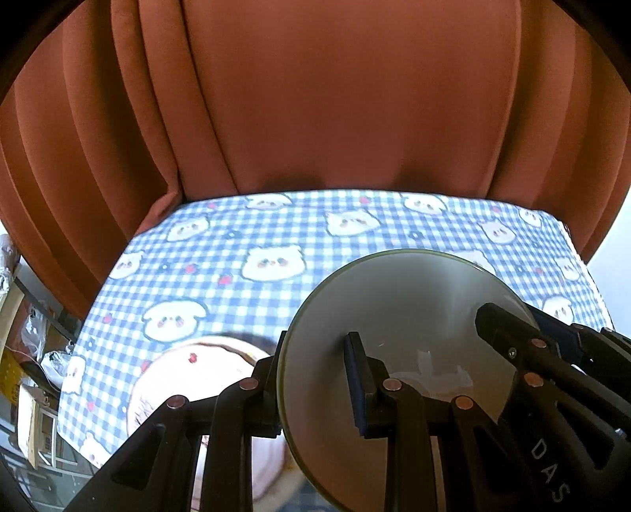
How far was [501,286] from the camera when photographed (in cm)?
10.0

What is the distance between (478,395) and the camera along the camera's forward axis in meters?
0.101

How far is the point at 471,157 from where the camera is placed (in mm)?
405

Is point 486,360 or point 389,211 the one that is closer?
point 486,360

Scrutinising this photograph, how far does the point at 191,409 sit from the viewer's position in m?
0.066

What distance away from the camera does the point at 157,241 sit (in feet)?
1.425

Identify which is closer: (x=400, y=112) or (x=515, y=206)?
(x=400, y=112)

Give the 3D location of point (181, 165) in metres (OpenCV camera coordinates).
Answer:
(-0.290, -0.234, 0.417)

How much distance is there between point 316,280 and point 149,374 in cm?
25.9

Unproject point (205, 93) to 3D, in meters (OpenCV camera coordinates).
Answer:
(-0.206, -0.333, 0.316)

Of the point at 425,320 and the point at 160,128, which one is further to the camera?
the point at 160,128

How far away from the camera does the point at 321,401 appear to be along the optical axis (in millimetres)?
92

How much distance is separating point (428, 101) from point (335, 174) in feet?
0.830

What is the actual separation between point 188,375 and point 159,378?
3.6 cm

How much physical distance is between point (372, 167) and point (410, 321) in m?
0.427

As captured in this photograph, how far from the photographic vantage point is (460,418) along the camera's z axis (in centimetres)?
5.5

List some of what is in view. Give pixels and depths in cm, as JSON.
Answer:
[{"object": "white patterned dish", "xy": [189, 378], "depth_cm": 22.2}, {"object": "rust-orange curtain", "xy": [355, 118], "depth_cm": 37.8}]

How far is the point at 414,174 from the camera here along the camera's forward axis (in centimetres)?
46.8
